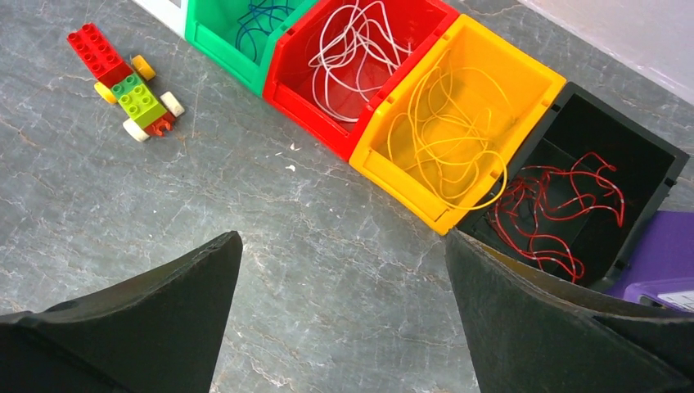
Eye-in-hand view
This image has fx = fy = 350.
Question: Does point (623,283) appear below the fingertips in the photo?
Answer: yes

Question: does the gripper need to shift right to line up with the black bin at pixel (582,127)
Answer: yes

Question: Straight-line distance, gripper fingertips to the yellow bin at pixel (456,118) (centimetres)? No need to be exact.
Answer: 30 centimetres

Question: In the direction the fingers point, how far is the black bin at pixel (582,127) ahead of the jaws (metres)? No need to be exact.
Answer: 0.19 metres

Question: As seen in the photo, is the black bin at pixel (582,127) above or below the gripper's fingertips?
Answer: above

